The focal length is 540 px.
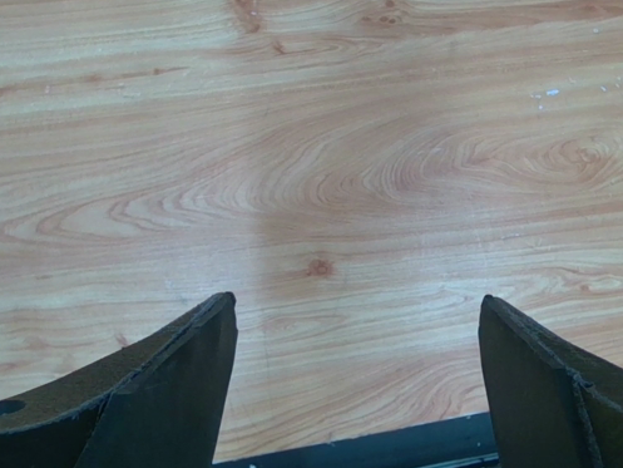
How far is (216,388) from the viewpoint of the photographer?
0.423 ft

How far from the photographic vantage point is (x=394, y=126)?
0.353m

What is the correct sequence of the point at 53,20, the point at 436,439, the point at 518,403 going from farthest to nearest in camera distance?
1. the point at 436,439
2. the point at 53,20
3. the point at 518,403

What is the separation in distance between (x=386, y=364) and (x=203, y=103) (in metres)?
0.206

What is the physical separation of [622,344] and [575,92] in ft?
0.596

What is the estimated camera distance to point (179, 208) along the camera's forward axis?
13.70 inches

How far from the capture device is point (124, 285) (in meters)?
0.348

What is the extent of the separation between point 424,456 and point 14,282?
28.7 centimetres

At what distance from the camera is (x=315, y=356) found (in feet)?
1.165

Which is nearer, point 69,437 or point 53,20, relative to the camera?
point 69,437

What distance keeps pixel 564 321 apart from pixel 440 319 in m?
0.090

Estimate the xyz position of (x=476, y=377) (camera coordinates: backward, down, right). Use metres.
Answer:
(-0.361, 0.098, 0.114)

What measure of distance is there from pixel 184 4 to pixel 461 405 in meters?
0.317

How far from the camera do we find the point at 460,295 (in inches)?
14.11

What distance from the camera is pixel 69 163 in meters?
0.344

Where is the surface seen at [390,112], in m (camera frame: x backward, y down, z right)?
(-0.352, -0.080, 0.052)

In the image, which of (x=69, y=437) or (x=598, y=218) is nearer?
(x=69, y=437)

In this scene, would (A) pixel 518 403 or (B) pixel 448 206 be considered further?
(B) pixel 448 206

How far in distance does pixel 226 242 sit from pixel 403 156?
0.418ft

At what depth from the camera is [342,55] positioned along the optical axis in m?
0.350

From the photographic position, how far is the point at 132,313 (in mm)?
349

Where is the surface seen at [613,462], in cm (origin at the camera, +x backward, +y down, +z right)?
(-6.7, 3.0, 4.0)

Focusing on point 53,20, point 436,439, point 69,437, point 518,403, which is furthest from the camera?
point 436,439
